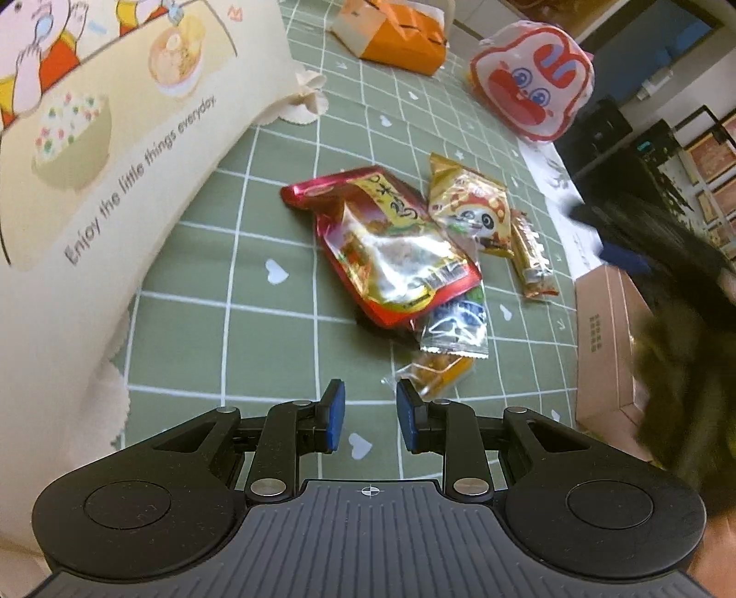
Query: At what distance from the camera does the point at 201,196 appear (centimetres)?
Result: Approximately 18.7 centimetres
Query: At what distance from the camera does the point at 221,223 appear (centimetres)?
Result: Approximately 18.8 centimetres
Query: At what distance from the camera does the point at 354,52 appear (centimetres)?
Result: Approximately 35.4 centimetres
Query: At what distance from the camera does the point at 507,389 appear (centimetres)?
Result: Approximately 25.2 centimetres
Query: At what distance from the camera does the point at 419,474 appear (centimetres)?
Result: Approximately 18.9 centimetres
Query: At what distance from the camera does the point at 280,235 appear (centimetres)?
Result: Approximately 20.5 centimetres
